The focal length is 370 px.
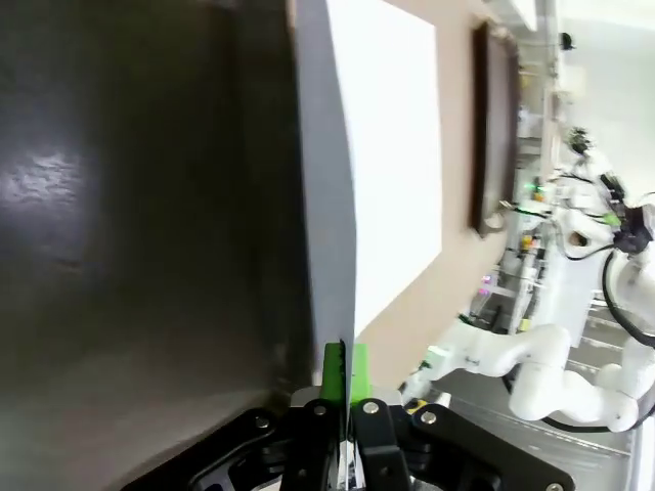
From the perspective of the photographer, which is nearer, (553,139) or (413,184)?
(413,184)

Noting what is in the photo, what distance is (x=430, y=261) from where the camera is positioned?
1.652 feet

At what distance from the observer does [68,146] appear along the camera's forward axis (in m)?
0.128

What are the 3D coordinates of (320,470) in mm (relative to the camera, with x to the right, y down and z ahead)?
(-2, 58, 87)

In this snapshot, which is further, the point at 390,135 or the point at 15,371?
the point at 390,135

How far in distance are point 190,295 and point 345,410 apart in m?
0.123

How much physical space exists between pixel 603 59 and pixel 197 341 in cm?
394.3

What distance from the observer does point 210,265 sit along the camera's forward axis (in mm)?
208

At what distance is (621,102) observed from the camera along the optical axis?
2561 mm

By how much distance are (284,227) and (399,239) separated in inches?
7.66

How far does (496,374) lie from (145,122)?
3.157 feet

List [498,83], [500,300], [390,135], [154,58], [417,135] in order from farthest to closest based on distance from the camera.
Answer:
[500,300] → [498,83] → [417,135] → [390,135] → [154,58]

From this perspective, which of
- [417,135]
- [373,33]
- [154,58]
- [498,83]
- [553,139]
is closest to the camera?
[154,58]

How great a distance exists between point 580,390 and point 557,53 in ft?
9.346

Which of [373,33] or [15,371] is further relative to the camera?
[373,33]

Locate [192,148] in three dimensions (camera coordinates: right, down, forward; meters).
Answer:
(-0.070, -0.053, 0.180)

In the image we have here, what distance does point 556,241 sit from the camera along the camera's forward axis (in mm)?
1964

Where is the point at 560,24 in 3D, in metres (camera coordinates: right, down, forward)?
(2.010, -1.956, 2.308)

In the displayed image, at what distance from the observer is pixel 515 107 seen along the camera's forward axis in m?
0.716

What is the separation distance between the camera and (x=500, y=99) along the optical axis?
0.652m

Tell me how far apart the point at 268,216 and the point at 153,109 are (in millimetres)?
101

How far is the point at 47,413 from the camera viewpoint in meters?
0.137

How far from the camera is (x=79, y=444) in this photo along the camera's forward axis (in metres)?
0.153
